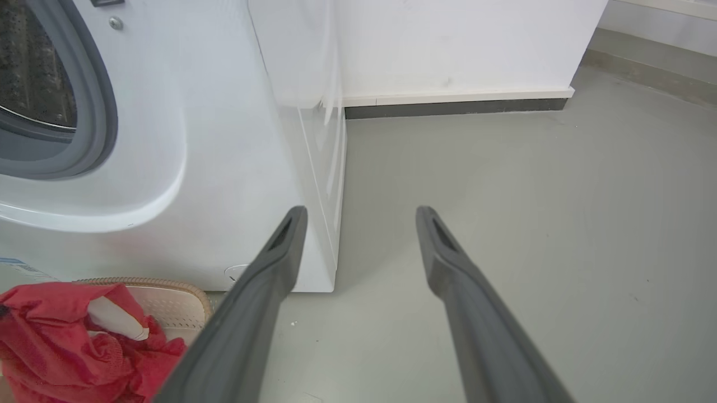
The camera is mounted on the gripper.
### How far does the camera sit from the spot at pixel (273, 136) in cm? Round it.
23

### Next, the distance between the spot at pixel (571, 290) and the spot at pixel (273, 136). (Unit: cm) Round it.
57

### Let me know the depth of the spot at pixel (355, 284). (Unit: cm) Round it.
53

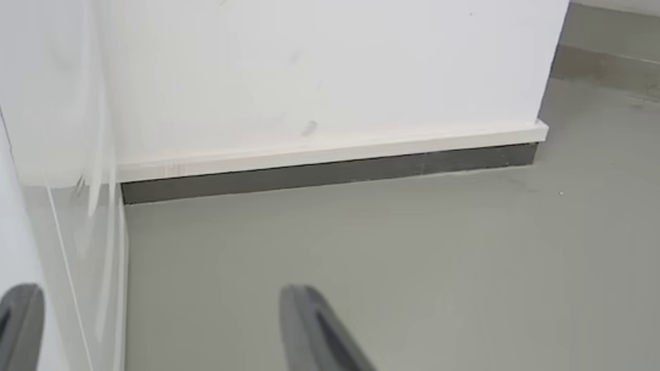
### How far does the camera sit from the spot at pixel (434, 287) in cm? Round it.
85

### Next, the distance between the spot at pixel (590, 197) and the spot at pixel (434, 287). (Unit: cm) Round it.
34

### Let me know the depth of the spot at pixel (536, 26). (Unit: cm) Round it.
99

